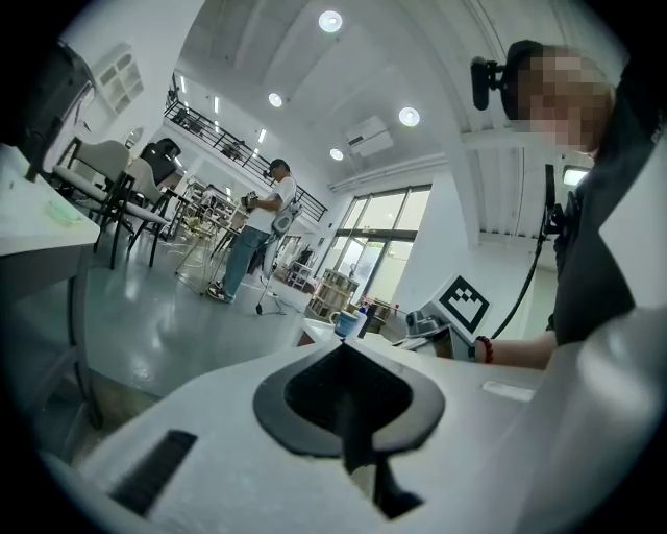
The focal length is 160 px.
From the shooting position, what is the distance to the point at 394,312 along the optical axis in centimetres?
279.6

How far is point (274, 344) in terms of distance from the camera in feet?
3.770

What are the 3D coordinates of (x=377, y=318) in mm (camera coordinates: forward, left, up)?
(2732, -696, -1012)

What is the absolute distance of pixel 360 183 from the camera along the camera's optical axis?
5.809 meters

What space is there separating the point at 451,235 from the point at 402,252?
127.1 cm

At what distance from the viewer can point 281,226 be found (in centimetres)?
150.1

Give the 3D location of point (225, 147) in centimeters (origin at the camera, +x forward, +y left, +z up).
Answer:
(432.3, 424.6, 431.4)

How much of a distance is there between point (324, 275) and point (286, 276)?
249.9 centimetres

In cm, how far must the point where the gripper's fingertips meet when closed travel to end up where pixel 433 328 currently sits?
10.7

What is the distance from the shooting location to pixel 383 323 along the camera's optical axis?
2.793 metres

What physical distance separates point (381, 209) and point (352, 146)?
2307 mm

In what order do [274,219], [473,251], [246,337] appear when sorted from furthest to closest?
[473,251]
[274,219]
[246,337]

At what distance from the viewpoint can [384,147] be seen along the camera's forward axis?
13.851 feet

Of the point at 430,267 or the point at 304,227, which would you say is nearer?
the point at 430,267

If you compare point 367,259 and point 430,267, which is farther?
point 367,259

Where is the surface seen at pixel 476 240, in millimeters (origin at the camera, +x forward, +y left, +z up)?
(2252, -2424, 400)

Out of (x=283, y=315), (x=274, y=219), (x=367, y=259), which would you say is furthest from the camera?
(x=367, y=259)

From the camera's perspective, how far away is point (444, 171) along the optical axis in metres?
3.491

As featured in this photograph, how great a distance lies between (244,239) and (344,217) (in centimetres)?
523.3

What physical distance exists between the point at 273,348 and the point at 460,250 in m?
3.300

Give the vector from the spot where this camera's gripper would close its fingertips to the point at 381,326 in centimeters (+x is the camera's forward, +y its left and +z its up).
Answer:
(272.2, -80.2, -116.9)

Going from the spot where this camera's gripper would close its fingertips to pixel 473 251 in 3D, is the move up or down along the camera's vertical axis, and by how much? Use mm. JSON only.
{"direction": "up", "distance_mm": 257}

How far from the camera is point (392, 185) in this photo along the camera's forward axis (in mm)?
4945

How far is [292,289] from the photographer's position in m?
4.219

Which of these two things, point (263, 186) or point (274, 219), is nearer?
point (274, 219)

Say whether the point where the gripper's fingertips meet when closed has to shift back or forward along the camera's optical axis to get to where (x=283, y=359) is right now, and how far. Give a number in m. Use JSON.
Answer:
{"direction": "back", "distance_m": 0.034}

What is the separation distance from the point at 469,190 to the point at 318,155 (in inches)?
253.79
